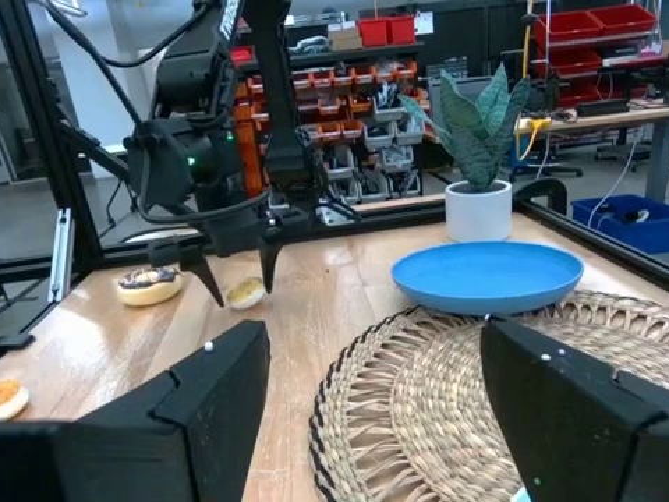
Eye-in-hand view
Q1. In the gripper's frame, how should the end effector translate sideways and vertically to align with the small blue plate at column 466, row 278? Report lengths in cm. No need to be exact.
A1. 14 cm right, 15 cm down

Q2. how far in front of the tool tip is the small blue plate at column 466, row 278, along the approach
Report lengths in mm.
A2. 384 mm

